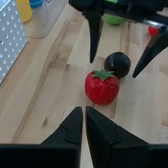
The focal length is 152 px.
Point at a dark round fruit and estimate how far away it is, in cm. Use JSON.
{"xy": [117, 64], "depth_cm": 31.2}
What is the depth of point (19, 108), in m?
0.311
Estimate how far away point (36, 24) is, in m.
0.462
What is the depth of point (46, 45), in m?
0.409
